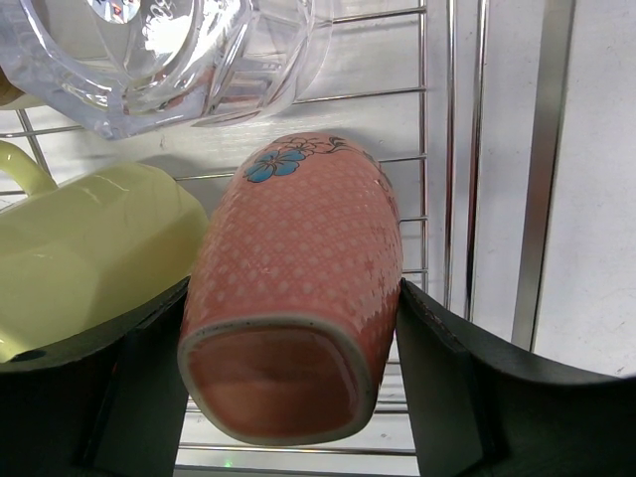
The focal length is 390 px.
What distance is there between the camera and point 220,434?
31.4cm

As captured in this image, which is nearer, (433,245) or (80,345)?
(80,345)

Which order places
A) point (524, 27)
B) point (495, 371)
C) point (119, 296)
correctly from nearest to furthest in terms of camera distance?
1. point (495, 371)
2. point (119, 296)
3. point (524, 27)

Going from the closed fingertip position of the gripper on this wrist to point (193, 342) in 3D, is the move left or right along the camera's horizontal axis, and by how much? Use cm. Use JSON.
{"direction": "left", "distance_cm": 2.4}

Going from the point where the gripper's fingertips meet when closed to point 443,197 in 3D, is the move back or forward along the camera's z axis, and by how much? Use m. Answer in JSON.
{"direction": "forward", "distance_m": 0.059}

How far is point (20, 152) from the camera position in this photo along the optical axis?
18.1 centimetres

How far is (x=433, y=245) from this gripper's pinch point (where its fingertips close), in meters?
0.10

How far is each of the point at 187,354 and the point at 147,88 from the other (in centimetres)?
6.5

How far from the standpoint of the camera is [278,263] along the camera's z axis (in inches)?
3.91

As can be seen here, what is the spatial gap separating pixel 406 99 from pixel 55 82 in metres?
0.15

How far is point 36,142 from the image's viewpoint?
223 millimetres

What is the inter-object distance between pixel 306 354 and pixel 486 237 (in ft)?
0.52

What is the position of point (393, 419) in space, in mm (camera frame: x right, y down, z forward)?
(56, 131, 283)

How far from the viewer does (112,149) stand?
0.722 ft

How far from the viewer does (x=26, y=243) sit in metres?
0.12

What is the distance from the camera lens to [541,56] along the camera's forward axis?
176mm

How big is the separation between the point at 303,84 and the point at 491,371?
164 millimetres

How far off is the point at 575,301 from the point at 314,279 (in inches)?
7.91

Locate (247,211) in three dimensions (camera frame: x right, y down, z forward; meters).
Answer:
(-0.020, -0.009, 0.116)

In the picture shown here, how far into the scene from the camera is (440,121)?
193 millimetres

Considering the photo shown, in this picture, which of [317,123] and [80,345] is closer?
[80,345]

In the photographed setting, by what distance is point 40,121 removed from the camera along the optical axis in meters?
0.22

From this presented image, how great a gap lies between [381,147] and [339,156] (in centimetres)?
7.1

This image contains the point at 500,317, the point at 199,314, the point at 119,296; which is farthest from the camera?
the point at 500,317

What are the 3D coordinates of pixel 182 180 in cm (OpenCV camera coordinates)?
(-7.7, -3.5, 22.2)

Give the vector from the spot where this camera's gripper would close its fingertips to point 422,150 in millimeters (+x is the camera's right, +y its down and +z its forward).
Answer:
(61, -64, 51)
